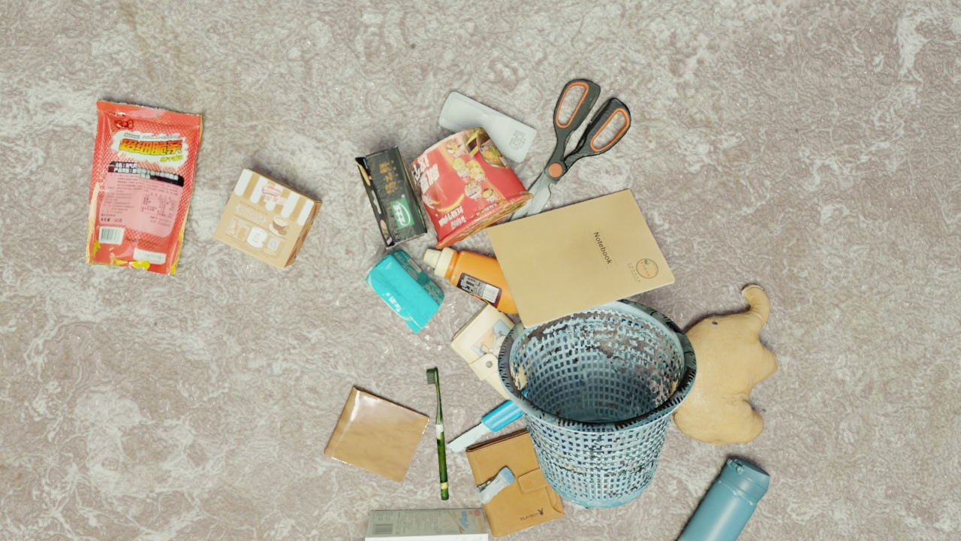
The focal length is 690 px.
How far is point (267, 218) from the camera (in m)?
0.83
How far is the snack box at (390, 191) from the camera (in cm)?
85.1
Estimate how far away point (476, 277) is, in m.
0.87
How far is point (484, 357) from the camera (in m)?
0.92
